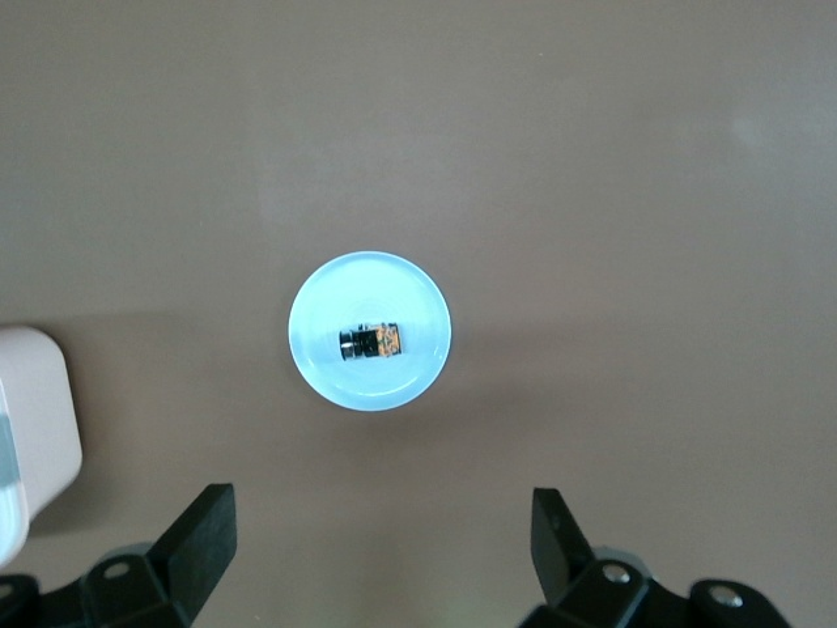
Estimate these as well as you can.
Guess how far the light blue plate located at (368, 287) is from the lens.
0.583 m
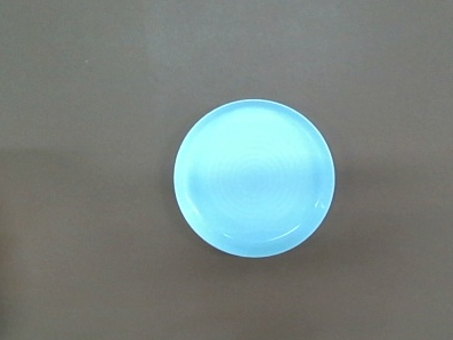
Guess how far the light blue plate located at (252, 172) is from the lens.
0.517 m
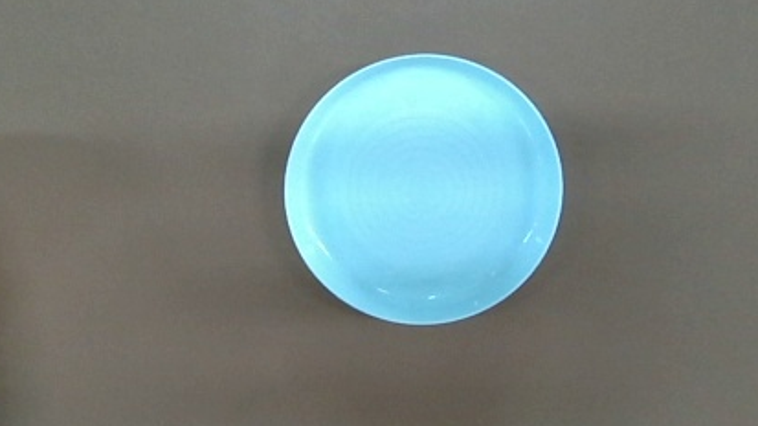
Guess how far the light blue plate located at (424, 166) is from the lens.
0.479 m
